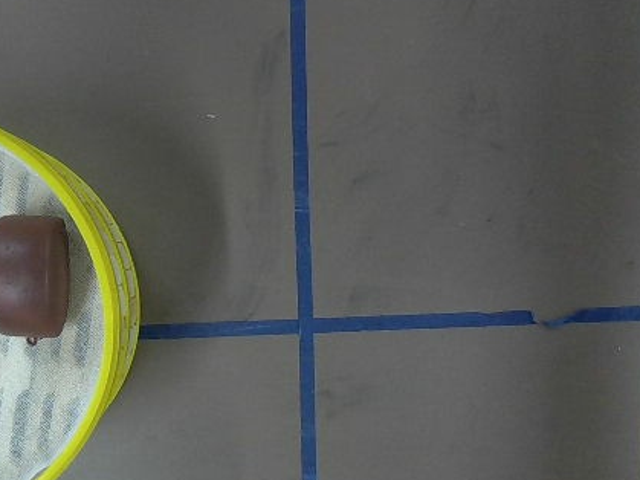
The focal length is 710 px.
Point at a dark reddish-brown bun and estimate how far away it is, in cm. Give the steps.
Location: (29, 274)
Opposite edges: (27, 216), (27, 338)
Size in the image = 338 - 216 = 122 px
Actual size ~ 6.2 cm
Depth = focal length * actual size / size in the image = 710 * 6.2 / 122 = 36.1 cm
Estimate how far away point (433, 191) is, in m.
0.467
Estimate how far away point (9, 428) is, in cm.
38.7
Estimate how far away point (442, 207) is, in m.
0.468
